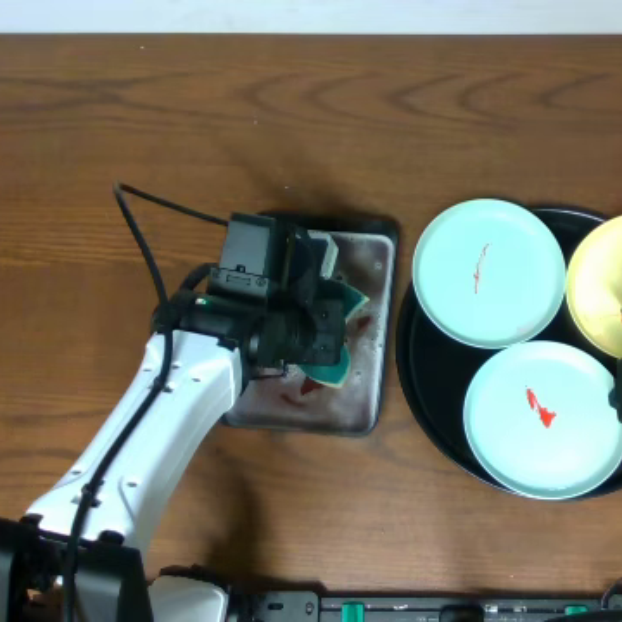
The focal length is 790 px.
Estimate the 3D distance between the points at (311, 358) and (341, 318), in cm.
5.0
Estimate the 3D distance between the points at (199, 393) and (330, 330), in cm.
22.8
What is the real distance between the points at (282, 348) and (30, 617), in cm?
30.8
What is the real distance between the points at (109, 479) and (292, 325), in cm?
26.7
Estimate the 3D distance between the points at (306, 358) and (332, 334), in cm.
3.7
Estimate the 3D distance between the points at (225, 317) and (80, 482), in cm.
16.9
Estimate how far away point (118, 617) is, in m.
0.41
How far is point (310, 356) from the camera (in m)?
0.76
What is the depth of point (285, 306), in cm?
70.9
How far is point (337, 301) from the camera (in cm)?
74.4
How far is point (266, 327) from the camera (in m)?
0.61
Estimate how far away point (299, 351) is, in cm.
74.1
